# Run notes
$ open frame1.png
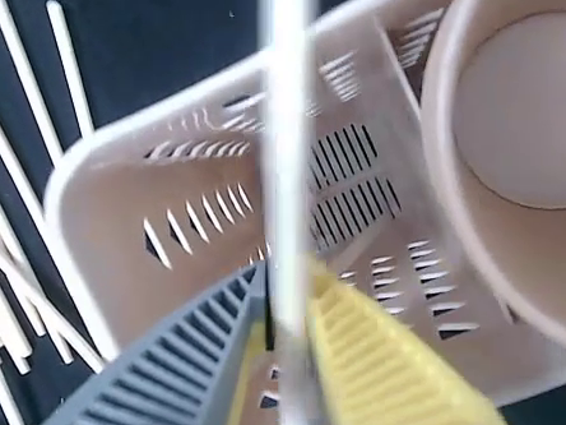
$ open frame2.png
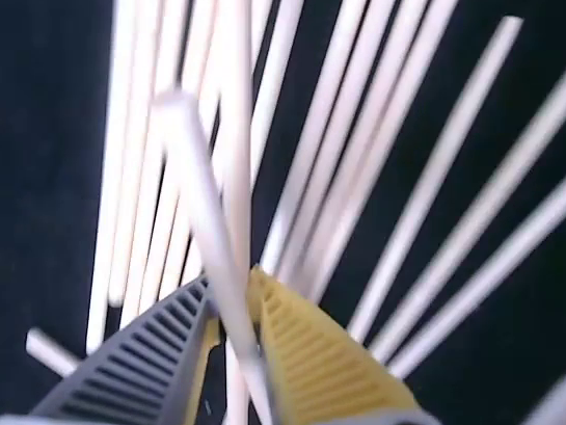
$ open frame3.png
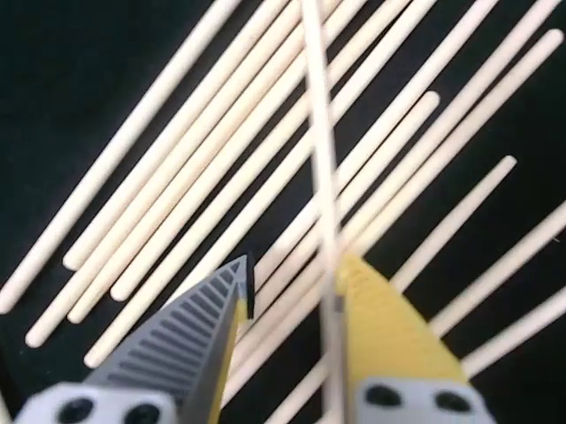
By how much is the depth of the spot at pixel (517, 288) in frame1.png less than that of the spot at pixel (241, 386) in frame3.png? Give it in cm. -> 5.1
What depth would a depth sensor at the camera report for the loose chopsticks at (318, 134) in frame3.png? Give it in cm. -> 13.4
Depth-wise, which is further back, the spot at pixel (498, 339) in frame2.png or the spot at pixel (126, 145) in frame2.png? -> spot at pixel (498, 339) in frame2.png
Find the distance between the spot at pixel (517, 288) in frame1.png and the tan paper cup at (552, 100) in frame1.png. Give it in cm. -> 8.9
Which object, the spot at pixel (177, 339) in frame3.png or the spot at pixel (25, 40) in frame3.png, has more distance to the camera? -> spot at pixel (25, 40) in frame3.png
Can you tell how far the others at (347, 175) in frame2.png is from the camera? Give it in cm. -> 15.0
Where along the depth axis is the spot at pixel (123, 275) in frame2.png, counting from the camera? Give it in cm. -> 16.2
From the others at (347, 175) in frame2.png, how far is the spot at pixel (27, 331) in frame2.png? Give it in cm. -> 13.2
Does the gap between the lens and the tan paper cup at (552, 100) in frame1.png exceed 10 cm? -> yes
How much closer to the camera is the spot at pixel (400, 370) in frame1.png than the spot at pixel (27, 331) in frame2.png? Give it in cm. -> 7.8
